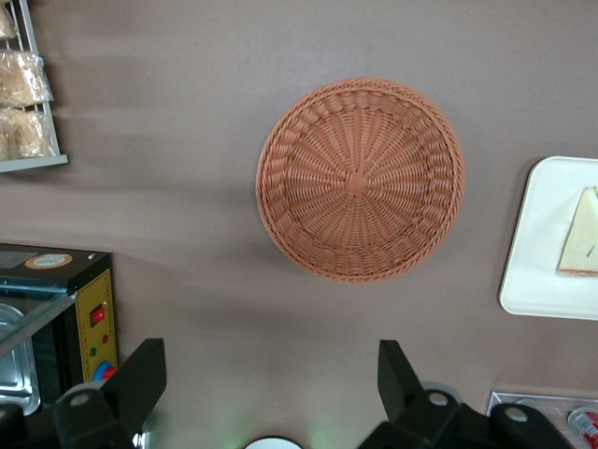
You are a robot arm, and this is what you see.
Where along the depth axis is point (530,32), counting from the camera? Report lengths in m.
0.501 m.
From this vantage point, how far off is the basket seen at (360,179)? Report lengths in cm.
54.6 cm.
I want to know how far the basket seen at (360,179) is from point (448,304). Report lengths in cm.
27.4 cm.
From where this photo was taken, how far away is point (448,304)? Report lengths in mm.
622 mm.
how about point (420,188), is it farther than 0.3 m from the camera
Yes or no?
Yes.
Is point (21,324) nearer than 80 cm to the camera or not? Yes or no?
Yes.
